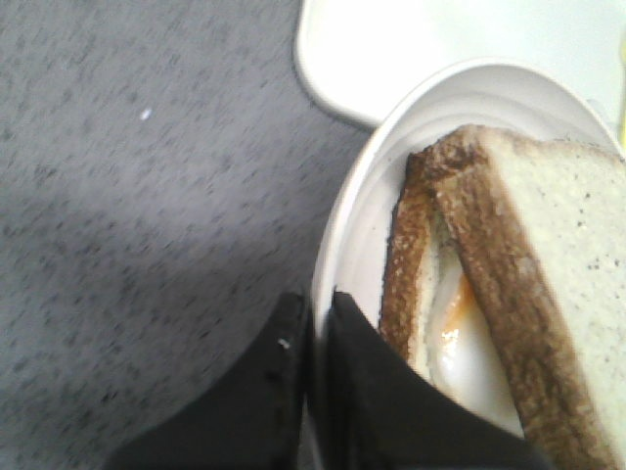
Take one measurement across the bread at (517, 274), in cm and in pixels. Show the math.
Real span ≈ 8.1 cm
Edge pixels: (517, 134), (517, 408)
Apparent span = 408 - 134 = 274 px
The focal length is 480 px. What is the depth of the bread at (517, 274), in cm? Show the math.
Distance from the camera = focal length × real span / apparent span = 480 × 8.1 / 274 = 14.2 cm
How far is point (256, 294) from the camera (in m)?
0.217
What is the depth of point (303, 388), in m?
0.101
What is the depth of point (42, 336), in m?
0.177
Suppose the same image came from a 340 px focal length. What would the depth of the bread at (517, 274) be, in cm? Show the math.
Distance from the camera = focal length × real span / apparent span = 340 × 8.1 / 274 = 10.1 cm
